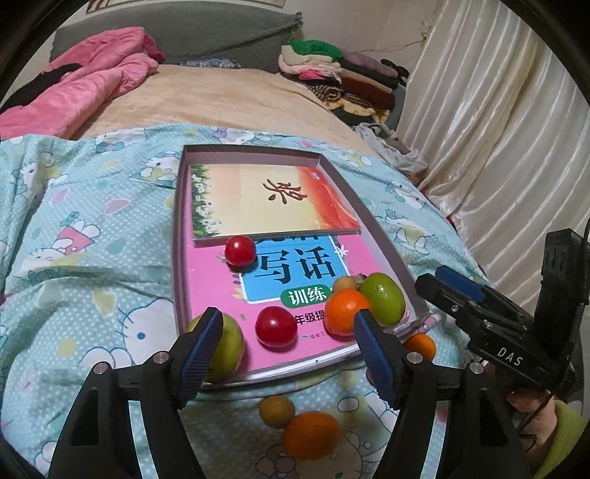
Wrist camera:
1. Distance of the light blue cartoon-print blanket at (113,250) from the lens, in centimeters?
15.8 centimeters.
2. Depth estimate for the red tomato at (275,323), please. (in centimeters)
15.5 centimeters.
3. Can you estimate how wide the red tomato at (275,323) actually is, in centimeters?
3.0 centimeters.
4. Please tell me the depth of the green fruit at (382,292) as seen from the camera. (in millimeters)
190 millimeters.
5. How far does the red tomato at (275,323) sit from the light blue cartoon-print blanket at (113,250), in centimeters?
15.5 centimeters.
